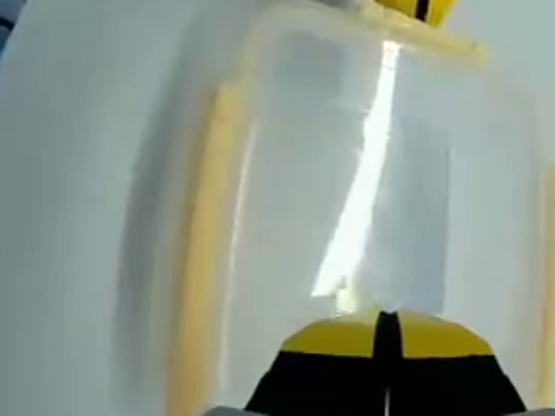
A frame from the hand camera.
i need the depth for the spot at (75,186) Roughly 0.186 meters.
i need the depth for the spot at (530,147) Roughly 0.240 meters.
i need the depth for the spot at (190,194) Roughly 0.197 meters.
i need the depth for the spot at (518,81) Roughly 0.245 meters.
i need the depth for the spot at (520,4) Roughly 0.256 meters.
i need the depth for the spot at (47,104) Roughly 0.185 meters.
